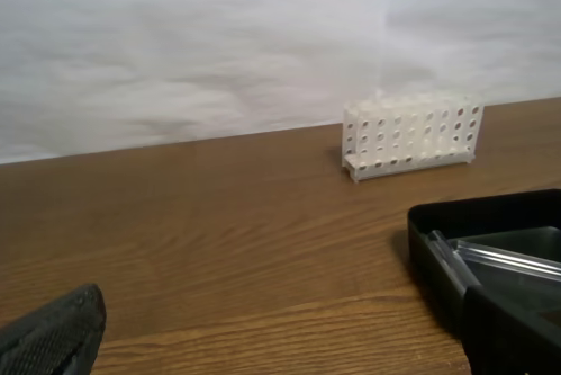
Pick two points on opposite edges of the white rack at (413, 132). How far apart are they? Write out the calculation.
True size ≈ 10.0 cm
Edges: (406, 96), (418, 168)
Apparent size = sqrt((418 - 406)^2 + (168 - 96)^2) = 73 px
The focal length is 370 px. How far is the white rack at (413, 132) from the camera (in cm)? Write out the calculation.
Distance = focal length * true size / apparent size = 370 * 10.0 / 73 = 50.7 cm
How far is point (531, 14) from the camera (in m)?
0.615
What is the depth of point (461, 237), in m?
0.375
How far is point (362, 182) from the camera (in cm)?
47.9
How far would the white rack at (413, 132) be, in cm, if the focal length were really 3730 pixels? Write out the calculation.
Distance = focal length * true size / apparent size = 3730 * 10.0 / 73 = 511.0 cm
